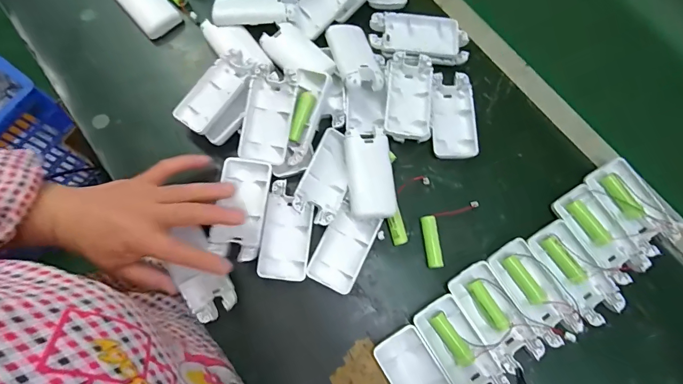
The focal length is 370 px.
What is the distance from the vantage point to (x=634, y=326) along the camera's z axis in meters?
0.362

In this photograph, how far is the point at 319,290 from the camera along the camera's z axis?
1.160 ft

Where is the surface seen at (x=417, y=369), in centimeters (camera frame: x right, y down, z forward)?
(6.8, 15.9, 33.5)

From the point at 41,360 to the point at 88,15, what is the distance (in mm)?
404

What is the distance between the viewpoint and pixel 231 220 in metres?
0.328

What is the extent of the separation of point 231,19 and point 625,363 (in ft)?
1.726

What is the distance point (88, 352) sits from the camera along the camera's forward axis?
0.197 meters

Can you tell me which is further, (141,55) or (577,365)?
(141,55)

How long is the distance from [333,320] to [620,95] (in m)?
0.511

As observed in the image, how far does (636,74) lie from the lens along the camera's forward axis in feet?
1.706

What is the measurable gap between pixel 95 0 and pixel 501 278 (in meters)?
0.535

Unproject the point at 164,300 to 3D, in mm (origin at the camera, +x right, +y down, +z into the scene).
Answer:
(-168, 103, 354)

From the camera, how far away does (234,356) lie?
0.344 metres

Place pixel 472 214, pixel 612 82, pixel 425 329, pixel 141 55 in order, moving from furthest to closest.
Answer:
pixel 612 82
pixel 141 55
pixel 472 214
pixel 425 329

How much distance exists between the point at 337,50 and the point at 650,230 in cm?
36.6

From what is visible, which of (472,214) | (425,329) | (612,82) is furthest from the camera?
(612,82)

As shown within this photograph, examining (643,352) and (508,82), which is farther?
(508,82)

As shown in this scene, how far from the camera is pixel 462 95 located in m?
0.406

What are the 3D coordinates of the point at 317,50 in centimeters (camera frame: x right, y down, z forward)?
(-2.6, -15.5, 40.9)

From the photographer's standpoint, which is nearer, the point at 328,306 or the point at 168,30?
the point at 328,306

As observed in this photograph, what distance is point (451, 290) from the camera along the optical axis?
1.136 ft

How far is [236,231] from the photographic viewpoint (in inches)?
13.61

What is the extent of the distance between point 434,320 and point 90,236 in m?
0.311
